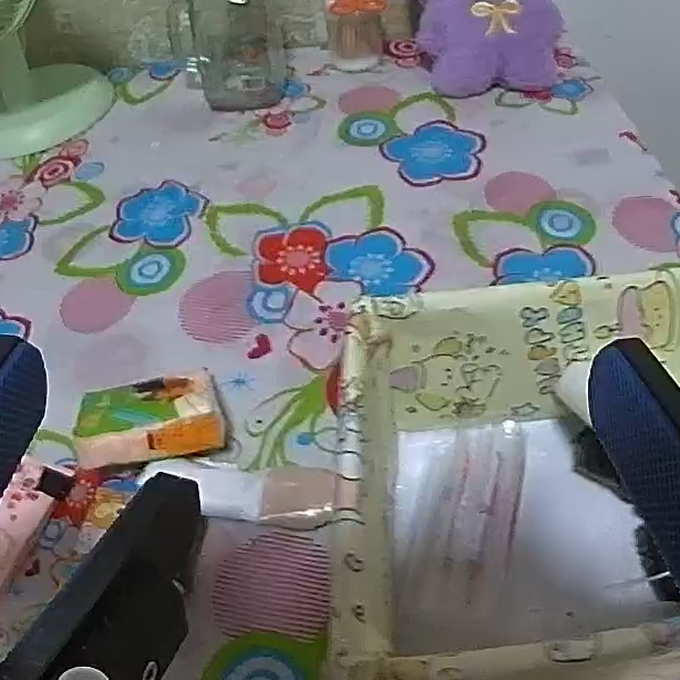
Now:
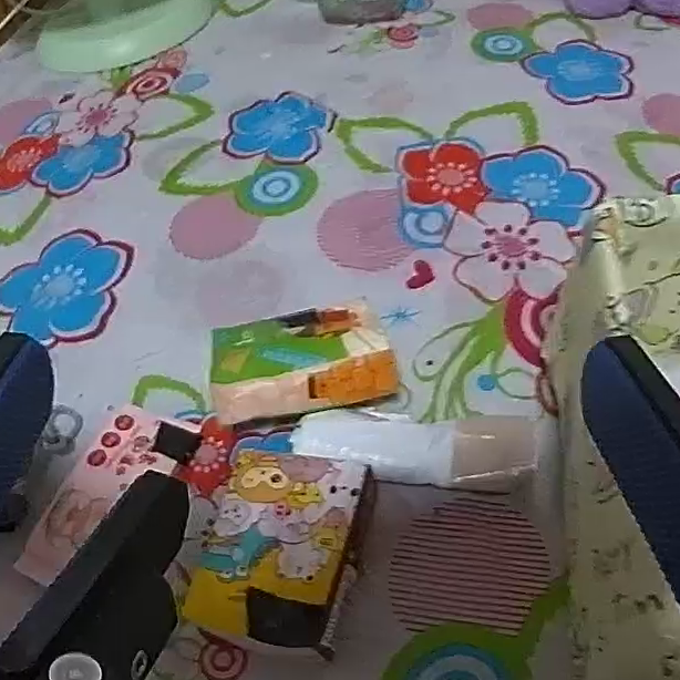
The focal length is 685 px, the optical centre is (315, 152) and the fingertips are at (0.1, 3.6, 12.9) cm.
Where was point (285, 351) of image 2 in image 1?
[129, 412]
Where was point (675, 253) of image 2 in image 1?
[433, 338]
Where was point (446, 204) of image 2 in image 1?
[290, 284]
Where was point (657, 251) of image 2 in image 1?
[415, 338]
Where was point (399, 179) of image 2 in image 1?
[252, 262]
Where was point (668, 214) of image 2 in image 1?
[417, 309]
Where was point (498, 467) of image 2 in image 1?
[301, 508]
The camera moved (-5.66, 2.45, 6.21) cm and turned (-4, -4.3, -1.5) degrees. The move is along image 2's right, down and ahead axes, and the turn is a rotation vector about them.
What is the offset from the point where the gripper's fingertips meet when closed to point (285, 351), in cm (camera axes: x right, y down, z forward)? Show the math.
Same point in image 1: (129, 412)
Lens distortion: too large to triangulate
Depth ≈ 25.3 cm
Right of the camera ≈ -1.2 cm
Down from the camera ≈ 7.6 cm
Offset = (right, down, depth) - fingertips = (-1.2, 7.6, 25.3) - (0.1, 3.6, 12.9) = (-1.3, 4.0, 12.4) cm
Between the fingers? no
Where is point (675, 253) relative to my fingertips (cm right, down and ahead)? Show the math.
Same point in image 1: (433, 338)
Lens distortion: too large to triangulate
Depth ≈ 21.0 cm
Right of the camera ≈ 12.3 cm
Down from the camera ≈ 3.4 cm
Offset = (right, down, depth) - fingertips = (12.3, 3.4, 21.0) - (0.1, 3.6, 12.9) = (12.2, -0.2, 8.1) cm
Between the fingers? no
